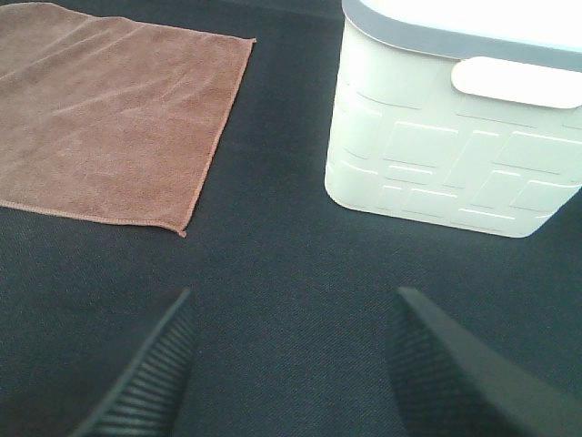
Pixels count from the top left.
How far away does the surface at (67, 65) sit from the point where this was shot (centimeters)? 54.1 centimeters
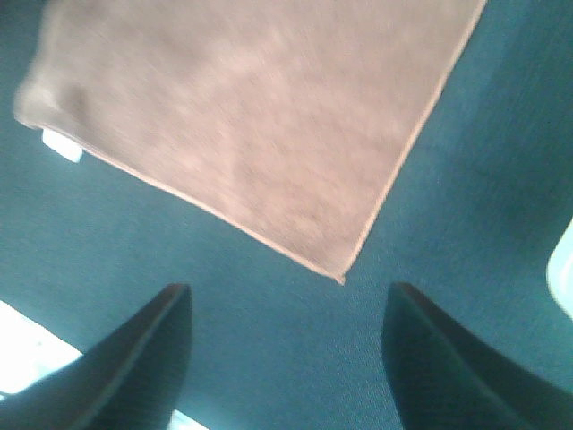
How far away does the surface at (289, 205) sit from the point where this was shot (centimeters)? 36.6 centimeters
